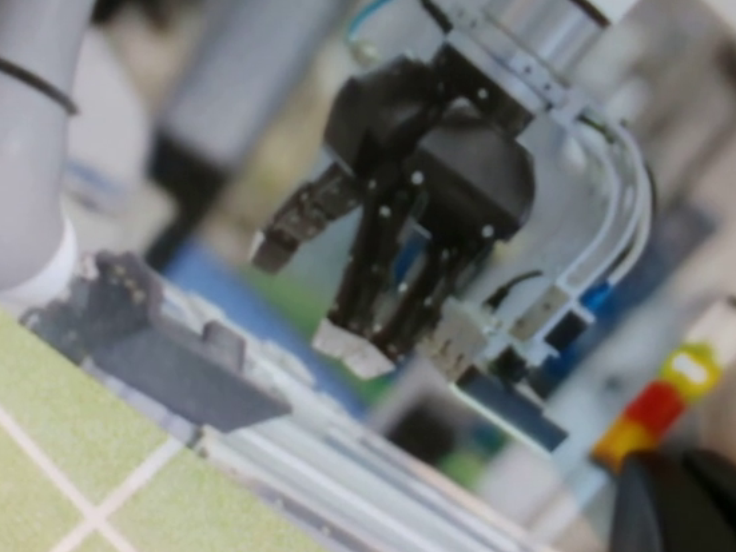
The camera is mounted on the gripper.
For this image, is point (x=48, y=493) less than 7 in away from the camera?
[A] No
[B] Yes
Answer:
[B]
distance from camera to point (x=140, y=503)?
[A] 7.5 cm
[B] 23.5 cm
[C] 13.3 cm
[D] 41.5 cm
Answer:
[C]
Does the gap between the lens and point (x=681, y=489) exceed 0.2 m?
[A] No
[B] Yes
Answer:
[A]
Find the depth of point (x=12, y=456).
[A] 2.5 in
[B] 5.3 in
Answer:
[B]
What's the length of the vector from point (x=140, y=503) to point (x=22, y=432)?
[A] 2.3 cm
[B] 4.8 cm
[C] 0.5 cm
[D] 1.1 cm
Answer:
[A]
